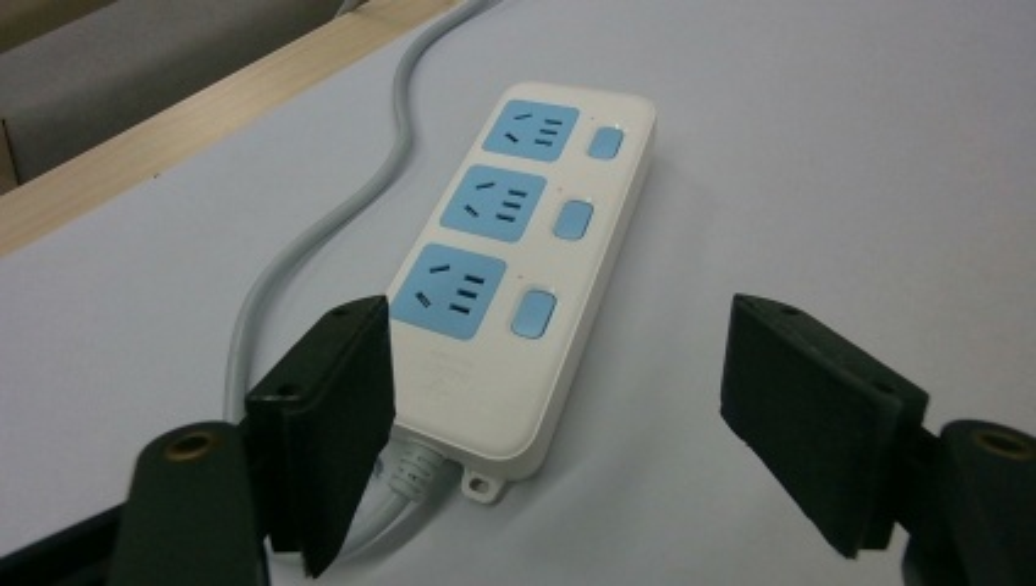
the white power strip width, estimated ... 2.8 inches.
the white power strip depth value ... 7.4 inches.
